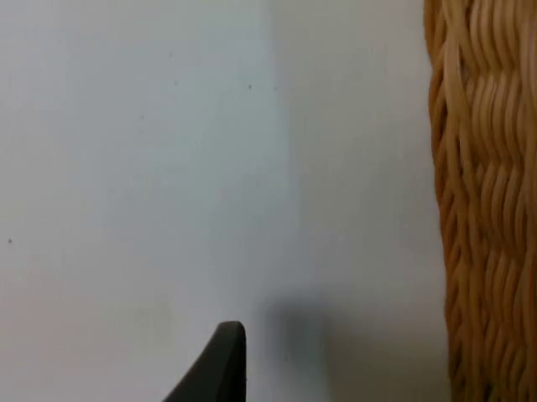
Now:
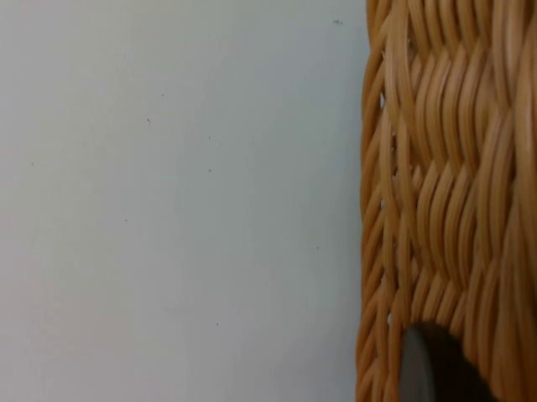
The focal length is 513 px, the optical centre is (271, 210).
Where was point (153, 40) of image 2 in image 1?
out of view
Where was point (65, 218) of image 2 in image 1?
out of view
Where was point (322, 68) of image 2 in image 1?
out of view
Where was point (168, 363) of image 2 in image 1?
out of view
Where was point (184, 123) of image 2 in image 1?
out of view
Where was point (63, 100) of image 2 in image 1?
out of view
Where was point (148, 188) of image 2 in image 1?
out of view
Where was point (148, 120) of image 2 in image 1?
out of view
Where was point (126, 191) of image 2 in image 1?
out of view
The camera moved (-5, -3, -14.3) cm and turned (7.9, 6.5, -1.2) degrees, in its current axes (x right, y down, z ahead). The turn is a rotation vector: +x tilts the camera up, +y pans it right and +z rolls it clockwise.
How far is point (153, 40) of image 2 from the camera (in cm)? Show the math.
In image 1: out of view, so can't triangulate
Depth ≈ 23.4 cm
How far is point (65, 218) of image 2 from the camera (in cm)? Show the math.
In image 1: out of view, so can't triangulate
Depth ≈ 21.7 cm
